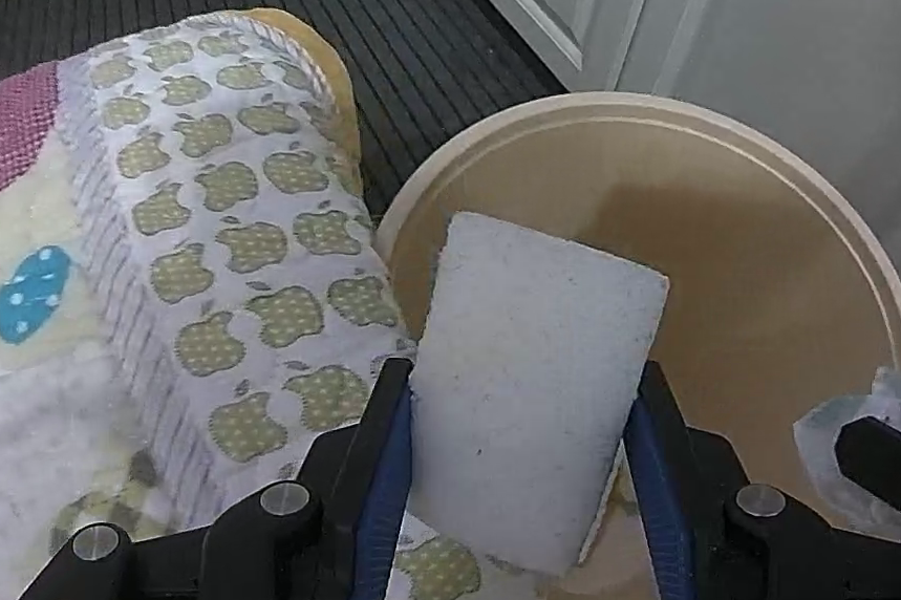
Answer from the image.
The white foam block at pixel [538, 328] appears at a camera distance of 10 centimeters.
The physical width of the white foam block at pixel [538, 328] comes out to 4 centimeters.
